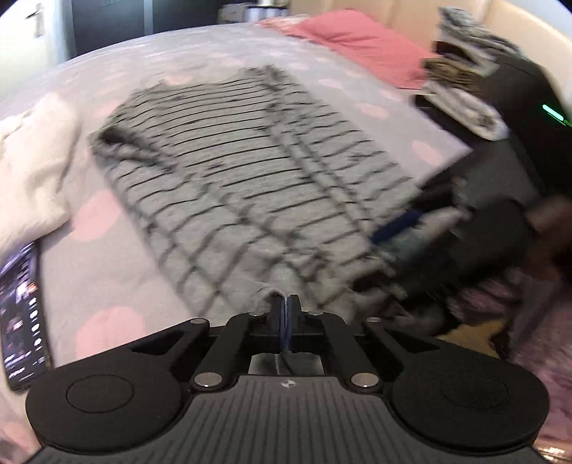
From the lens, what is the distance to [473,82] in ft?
1.20

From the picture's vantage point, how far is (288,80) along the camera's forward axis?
40.9 centimetres

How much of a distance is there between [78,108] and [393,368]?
2.168 ft

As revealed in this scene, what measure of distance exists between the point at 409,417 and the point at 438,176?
20.0 centimetres

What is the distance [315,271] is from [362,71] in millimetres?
752

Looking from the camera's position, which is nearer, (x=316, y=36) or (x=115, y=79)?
(x=115, y=79)

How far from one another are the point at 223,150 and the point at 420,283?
272mm

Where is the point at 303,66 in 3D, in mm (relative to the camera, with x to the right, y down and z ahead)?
(43, -468, 622)

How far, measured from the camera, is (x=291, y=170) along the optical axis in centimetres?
30.7

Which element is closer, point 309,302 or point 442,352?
point 442,352

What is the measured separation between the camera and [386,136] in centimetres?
40.4

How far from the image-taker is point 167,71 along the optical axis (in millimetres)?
532

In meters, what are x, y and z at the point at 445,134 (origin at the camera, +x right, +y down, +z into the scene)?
(0.341, -0.226, 0.478)

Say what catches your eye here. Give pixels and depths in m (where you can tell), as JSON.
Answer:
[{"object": "white garment", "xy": [32, 161]}, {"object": "pink pillow", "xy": [358, 39], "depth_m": 0.800}, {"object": "bed", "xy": [107, 278], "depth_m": 0.194}, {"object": "phone", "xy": [21, 314]}]

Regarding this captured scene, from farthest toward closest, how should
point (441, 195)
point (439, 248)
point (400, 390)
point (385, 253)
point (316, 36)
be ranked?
point (316, 36)
point (385, 253)
point (441, 195)
point (439, 248)
point (400, 390)

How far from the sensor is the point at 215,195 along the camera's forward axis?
0.24m

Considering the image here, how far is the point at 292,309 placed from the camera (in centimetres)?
11.8

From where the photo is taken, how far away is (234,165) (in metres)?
0.30
